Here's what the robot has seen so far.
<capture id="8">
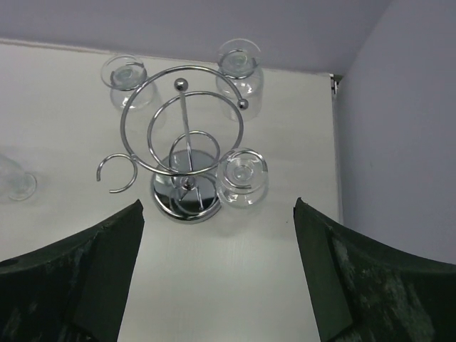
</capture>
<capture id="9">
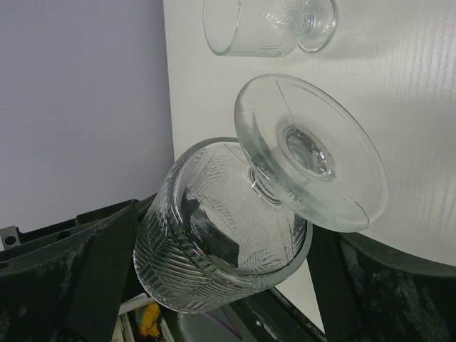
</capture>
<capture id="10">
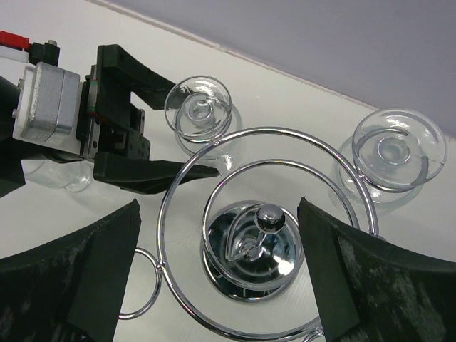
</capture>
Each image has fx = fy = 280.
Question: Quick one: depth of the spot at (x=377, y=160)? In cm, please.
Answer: About 18.3 centimeters

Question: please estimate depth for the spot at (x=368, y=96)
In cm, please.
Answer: About 45.9 centimeters

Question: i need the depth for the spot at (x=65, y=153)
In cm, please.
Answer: About 23.4 centimeters

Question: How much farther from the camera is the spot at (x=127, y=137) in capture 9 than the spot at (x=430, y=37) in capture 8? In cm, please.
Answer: 37.1 centimeters

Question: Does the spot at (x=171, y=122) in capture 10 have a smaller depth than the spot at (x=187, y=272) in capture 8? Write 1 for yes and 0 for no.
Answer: 1

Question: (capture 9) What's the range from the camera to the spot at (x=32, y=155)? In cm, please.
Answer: About 65.8 centimeters

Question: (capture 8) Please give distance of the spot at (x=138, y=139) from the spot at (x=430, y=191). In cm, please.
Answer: About 50.9 centimeters

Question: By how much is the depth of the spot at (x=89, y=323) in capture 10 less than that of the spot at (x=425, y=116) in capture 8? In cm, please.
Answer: 28.3 centimeters

